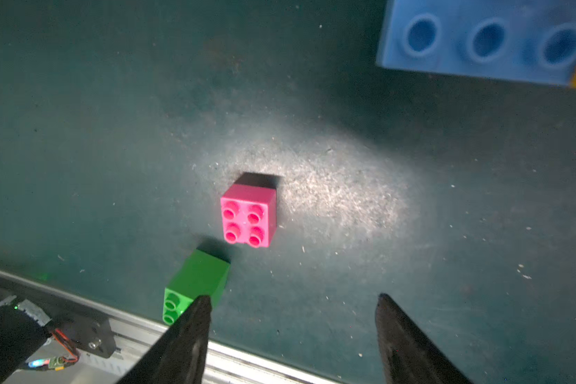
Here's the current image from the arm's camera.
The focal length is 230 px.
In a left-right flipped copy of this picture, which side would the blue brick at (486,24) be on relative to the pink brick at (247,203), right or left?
Left.
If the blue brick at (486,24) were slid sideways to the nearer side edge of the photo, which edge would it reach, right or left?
Right.
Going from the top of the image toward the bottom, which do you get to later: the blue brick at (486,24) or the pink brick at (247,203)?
The pink brick.
